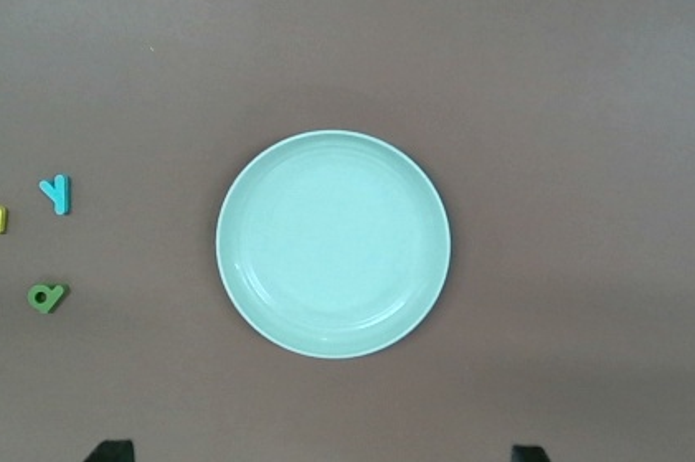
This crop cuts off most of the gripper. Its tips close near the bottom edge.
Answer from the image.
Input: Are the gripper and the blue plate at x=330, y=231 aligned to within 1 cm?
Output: No
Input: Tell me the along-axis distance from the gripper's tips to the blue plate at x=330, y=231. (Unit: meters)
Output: 0.399
